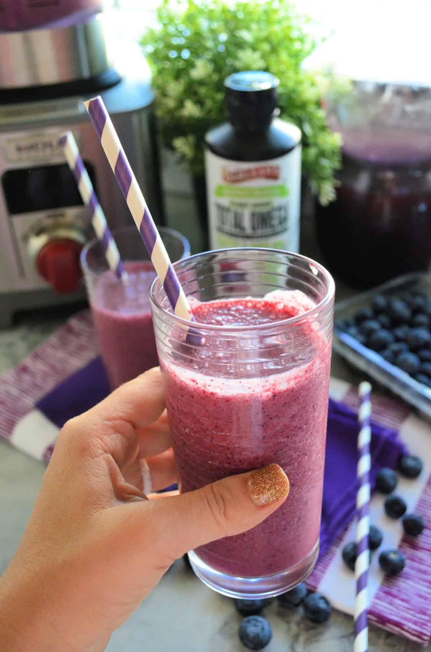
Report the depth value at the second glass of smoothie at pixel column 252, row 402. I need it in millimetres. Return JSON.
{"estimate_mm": 435}
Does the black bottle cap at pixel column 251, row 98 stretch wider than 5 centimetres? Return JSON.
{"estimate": false}
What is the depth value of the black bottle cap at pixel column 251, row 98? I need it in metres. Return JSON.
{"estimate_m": 0.605}
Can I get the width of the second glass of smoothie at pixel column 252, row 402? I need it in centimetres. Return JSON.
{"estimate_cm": 7.7}
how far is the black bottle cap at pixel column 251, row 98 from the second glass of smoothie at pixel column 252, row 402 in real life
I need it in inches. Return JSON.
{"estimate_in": 9.7}
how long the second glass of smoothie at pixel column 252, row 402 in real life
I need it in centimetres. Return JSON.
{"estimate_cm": 16.5}
